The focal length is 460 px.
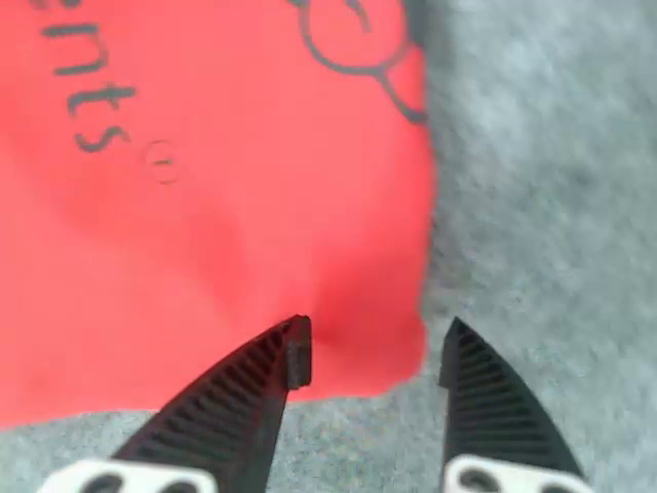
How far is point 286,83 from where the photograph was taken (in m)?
0.133

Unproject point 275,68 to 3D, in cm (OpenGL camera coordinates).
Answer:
(-1.8, 5.0, -13.1)

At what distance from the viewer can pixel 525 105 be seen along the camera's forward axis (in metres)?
0.138

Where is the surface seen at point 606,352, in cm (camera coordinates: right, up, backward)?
(9.9, -3.9, -17.1)

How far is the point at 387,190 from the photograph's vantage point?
143 mm

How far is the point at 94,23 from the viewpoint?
0.408ft

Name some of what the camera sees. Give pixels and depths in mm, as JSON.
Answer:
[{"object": "red shirt", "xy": [205, 205], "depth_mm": 138}]

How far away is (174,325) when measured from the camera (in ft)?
0.493

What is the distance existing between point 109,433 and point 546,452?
0.158 meters

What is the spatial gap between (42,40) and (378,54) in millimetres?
92

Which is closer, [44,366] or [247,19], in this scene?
[247,19]

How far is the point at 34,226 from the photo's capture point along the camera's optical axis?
141mm

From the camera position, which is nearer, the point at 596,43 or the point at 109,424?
the point at 596,43

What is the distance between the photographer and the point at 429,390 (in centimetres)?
17.3

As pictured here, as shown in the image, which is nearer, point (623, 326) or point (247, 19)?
point (247, 19)

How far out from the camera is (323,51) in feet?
0.425

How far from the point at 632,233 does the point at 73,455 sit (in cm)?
21.8
